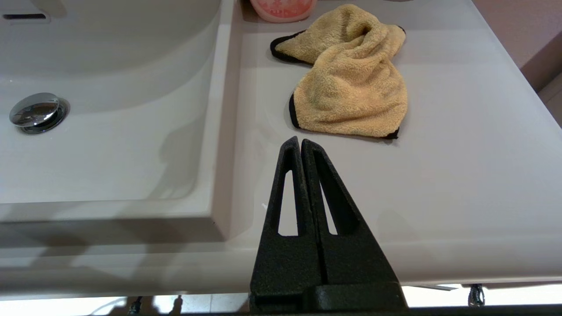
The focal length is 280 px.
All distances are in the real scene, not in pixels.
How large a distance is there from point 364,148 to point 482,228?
0.13 m

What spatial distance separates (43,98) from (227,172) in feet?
1.17

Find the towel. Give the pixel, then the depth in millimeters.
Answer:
(351, 83), 309 millimeters

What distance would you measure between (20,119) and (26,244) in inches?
9.96

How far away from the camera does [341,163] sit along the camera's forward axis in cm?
29.6

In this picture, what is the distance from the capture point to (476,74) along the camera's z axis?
357 mm

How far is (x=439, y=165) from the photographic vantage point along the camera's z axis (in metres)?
0.29

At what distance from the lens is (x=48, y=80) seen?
446 mm

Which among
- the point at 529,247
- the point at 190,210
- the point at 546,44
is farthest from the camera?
the point at 546,44

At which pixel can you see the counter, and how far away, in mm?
[439, 184], 281 mm

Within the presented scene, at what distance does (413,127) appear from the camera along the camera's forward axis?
31.9 centimetres

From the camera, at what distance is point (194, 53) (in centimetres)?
40.4

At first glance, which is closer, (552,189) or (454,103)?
(552,189)

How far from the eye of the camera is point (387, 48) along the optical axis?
31.9 centimetres

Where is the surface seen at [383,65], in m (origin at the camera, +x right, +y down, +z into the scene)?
(0.118, -0.108, 0.322)

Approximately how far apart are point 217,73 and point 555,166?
36.1cm

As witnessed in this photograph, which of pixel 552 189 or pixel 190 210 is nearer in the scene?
pixel 190 210

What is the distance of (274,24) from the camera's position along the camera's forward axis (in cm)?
42.2

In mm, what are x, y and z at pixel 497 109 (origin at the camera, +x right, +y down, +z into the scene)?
(255, -59, 327)
